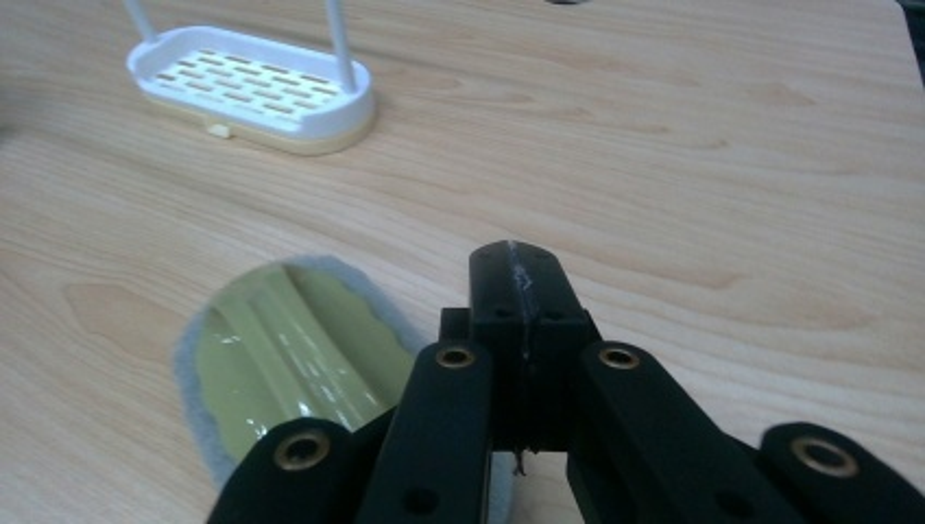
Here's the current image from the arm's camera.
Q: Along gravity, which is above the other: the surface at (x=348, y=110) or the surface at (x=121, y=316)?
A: The surface at (x=348, y=110)
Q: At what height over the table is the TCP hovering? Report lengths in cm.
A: 8.1 centimeters
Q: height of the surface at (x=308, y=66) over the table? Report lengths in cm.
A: 1.6 centimeters
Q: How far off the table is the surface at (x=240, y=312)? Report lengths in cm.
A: 3.9 centimeters
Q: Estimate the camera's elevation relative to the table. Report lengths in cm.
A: 17.3 centimeters
